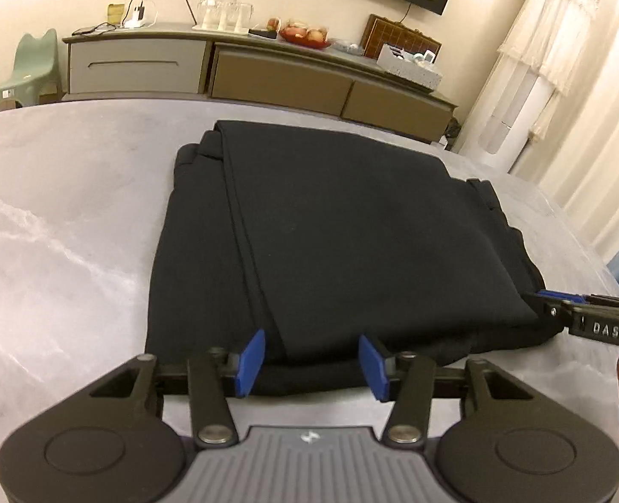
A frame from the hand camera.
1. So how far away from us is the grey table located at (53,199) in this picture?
approx. 20.8 cm
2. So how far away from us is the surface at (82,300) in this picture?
approx. 15.9 cm
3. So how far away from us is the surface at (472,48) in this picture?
approx. 148.9 cm
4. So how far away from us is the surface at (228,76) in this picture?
approx. 112.5 cm
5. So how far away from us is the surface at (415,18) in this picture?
approx. 134.6 cm
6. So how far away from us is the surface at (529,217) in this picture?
approx. 47.0 cm
